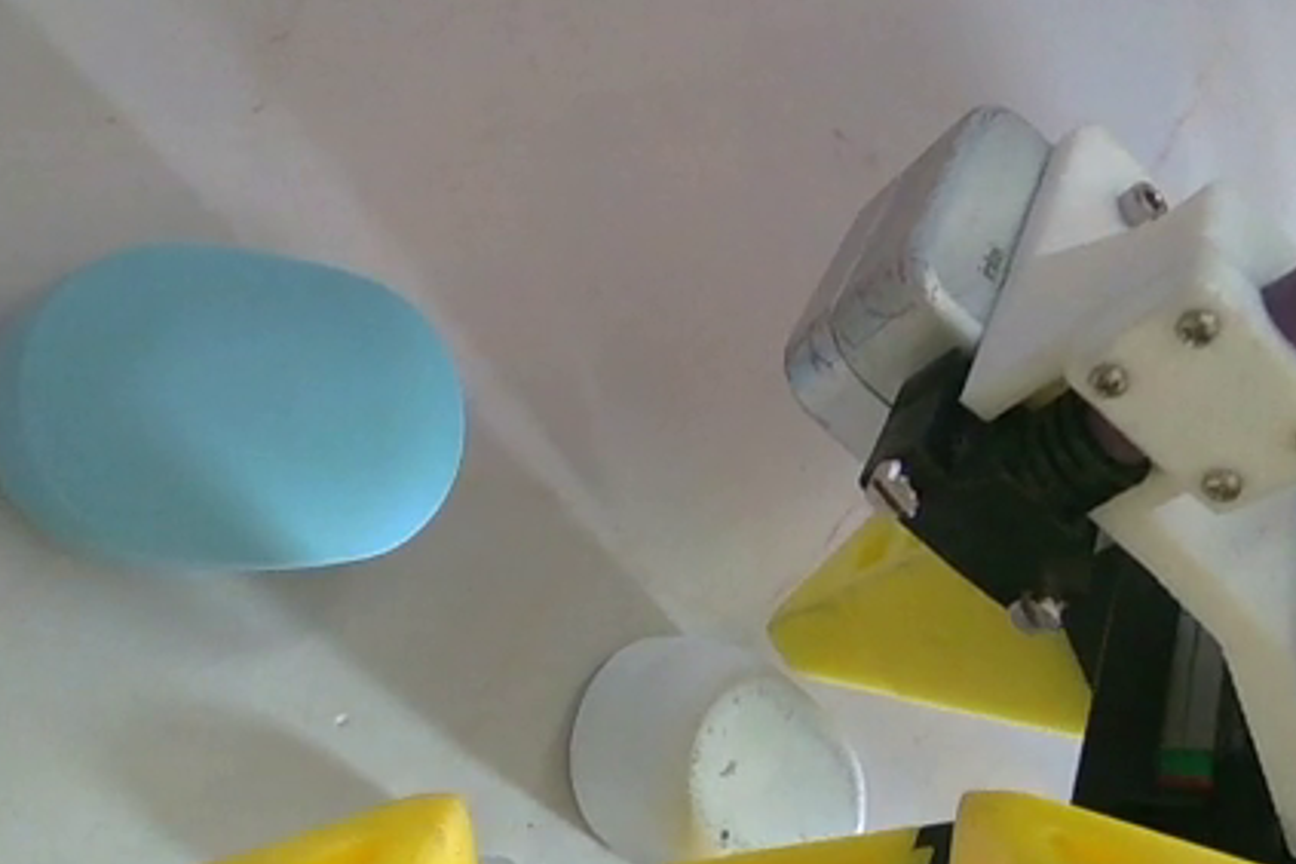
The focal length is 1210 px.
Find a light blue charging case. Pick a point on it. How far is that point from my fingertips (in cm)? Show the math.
Where the fingertips would meet: at (714, 854), depth ≈ 9.4 cm
Light blue charging case: at (206, 405), depth ≈ 14.6 cm
Forward = object depth − fingertip depth = 14.6 − 9.4 = 5.2 cm
Right of the fingertips ≈ -6.1 cm
Down from the fingertips ≈ -3.5 cm
Total distance = √(forward² + right² + down²) = √(5.2² + (-6.1)² + (-3.5)²) = 8.7 cm
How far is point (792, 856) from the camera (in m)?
0.17
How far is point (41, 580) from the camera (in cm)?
15.5
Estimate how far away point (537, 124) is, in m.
0.22
